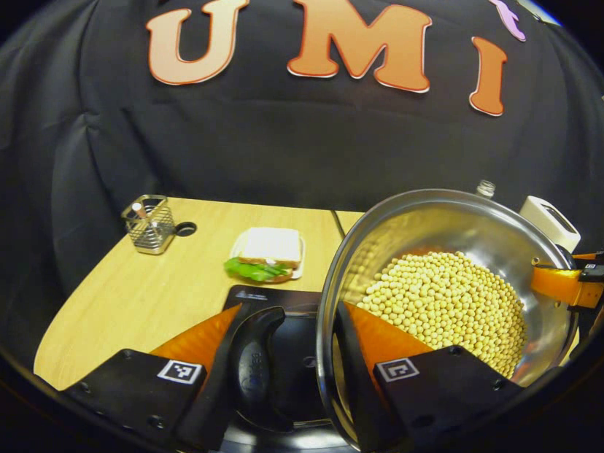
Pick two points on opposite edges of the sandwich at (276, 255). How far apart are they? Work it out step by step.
Physical size ≈ 11.4 cm
Opposite edges: (236, 252), (301, 257)
Apparent size = sqrt((301 - 236)^2 + (257 - 252)^2) = 65 px
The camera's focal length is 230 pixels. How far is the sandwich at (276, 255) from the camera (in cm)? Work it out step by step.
Distance from the camera = focal length * physical size / apparent size = 230 * 11.4 / 65 = 40.3 cm
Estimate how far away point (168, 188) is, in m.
0.685
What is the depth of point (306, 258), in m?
0.447
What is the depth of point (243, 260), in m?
0.389
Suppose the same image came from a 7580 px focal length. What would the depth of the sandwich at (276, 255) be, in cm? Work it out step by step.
Distance from the camera = focal length * physical size / apparent size = 7580 * 11.4 / 65 = 1329.4 cm
